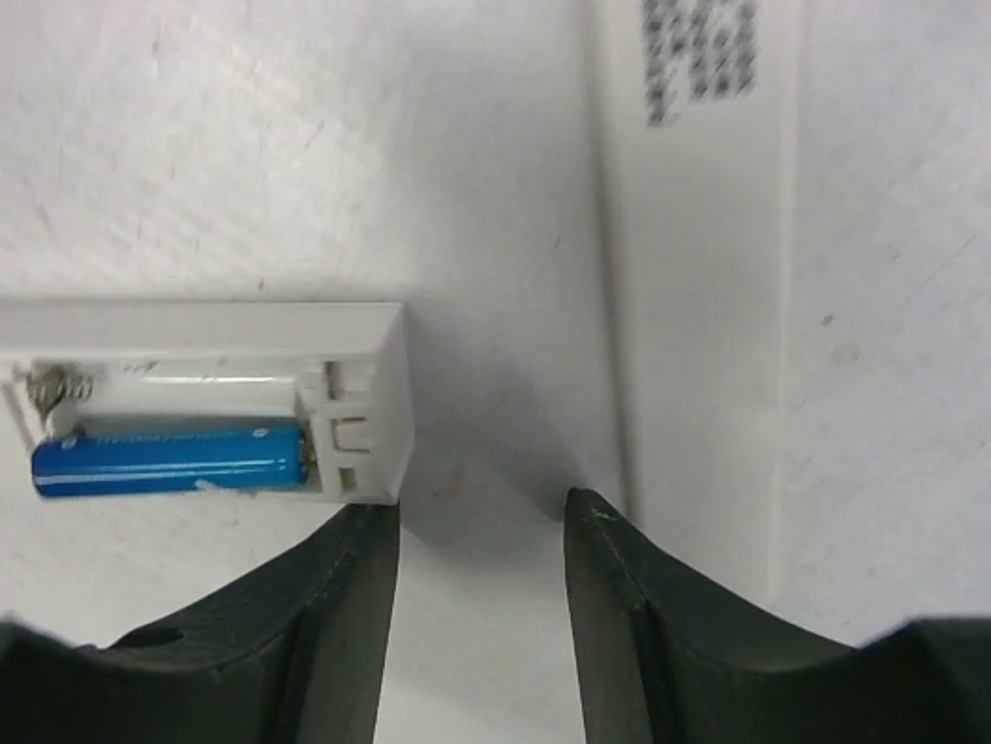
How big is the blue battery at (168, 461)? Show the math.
Actual size ≈ 4.4 cm
Edge pixels: (32, 467), (302, 456)
Size in pixels = √((302 - 32)² + (467 - 456)²) = 270 px
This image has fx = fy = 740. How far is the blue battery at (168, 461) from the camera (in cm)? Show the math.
Distance from the camera = focal length · actual size / size in pixels = 740 · 4.4 / 270 = 12.1 cm
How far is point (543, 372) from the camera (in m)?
0.135
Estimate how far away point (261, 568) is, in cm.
9.8
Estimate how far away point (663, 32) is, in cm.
10.2
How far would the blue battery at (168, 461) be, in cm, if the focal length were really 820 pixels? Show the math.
Distance from the camera = focal length · actual size / size in pixels = 820 · 4.4 / 270 = 13.4 cm
